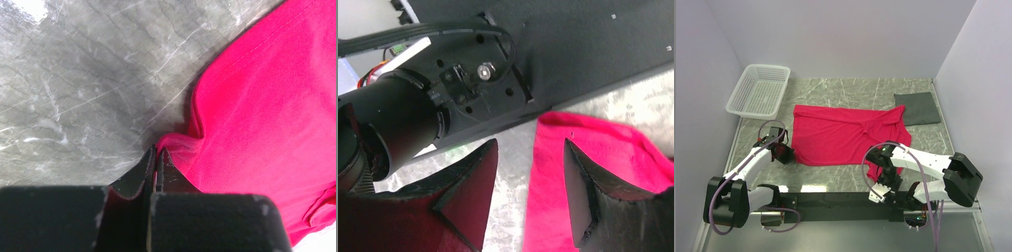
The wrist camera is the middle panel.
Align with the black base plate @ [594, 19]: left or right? Right
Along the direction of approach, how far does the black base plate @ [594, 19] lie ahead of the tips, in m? About 0.053 metres
